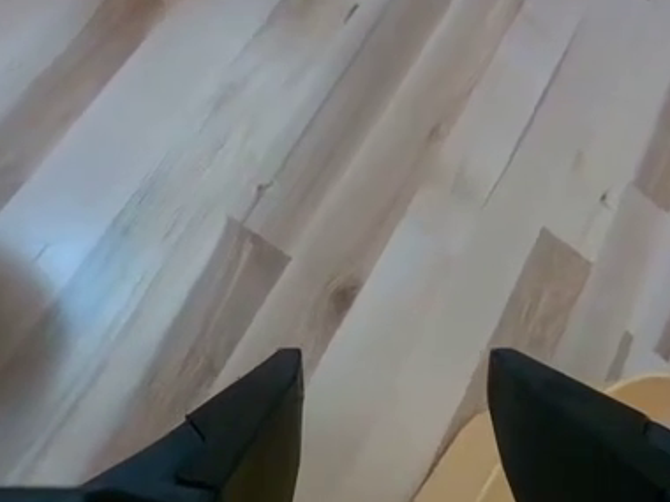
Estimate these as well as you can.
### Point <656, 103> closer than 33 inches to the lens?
Yep.

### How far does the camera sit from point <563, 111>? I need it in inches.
15.9 inches.

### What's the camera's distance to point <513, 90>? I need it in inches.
15.5 inches.

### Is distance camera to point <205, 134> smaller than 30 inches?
Yep.

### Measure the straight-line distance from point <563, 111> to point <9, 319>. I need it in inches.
14.5 inches.

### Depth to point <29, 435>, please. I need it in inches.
10.4 inches.

